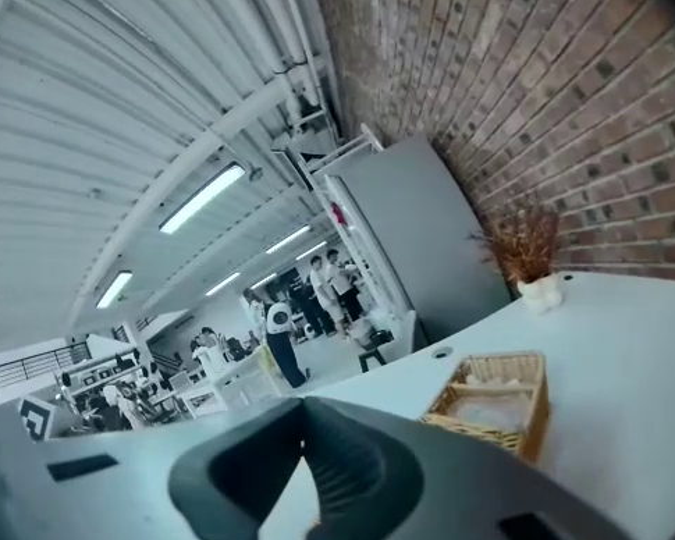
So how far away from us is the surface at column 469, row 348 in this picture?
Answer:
approximately 46.0 centimeters
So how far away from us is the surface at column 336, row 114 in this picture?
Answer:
approximately 209.5 centimeters
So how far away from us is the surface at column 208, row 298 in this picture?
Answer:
approximately 354.5 centimeters
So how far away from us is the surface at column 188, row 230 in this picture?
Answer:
approximately 277.6 centimeters
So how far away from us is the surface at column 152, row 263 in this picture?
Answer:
approximately 277.0 centimeters
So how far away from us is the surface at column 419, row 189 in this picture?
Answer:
approximately 96.8 centimeters
